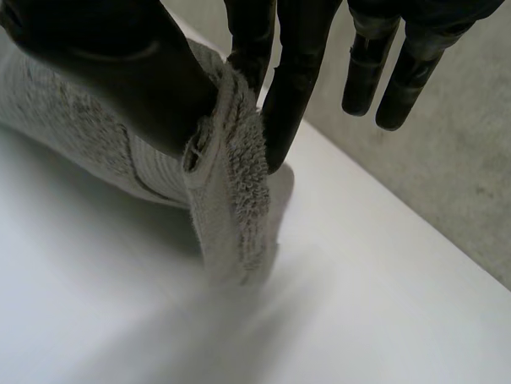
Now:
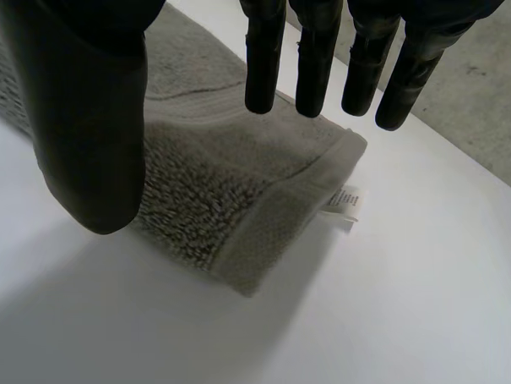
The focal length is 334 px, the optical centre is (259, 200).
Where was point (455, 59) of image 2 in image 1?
[465, 180]
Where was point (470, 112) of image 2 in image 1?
[479, 226]
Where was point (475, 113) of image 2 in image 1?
[485, 228]
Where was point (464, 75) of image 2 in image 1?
[473, 194]
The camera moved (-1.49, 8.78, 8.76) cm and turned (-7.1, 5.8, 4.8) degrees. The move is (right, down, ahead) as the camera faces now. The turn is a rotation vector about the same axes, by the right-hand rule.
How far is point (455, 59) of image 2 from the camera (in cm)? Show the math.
Match in image 1: (465, 180)
Lens distortion: small
With the camera's turn undone = (465, 180) rotated by (7.1, -5.8, -4.8) degrees = (420, 125)
Disparity in y = 125 - 59 = 66 px
Pixels from centre = 125 - 200 = -75 px
Depth = (focal length × move down - pixels from centre × move ahead) / disparity = (334 × 8.78 - (-75) × 8.76) / 66 = (2932.52 - (-657)) / 66 = 3589.52 / 66 = 54.4 cm
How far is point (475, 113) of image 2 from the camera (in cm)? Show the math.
Match in image 1: (485, 228)
Lens distortion: small
With the camera's turn undone = (485, 228) rotated by (7.1, -5.8, -4.8) degrees = (439, 170)
Disparity in y = 170 - 113 = 57 px
Pixels from centre = 170 - 200 = -30 px
Depth = (focal length × move down - pixels from centre × move ahead) / disparity = (334 × 8.78 - (-30) × 8.76) / 57 = (2932.52 - (-262.8)) / 57 = 3195.32 / 57 = 56.1 cm
